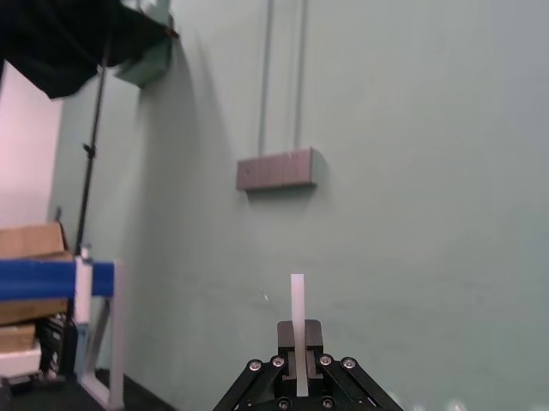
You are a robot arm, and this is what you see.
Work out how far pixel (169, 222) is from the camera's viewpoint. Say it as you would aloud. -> one hundred twenty-eight centimetres
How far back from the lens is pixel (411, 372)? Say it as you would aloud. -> sixty-four centimetres
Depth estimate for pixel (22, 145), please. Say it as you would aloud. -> two hundred twenty-six centimetres
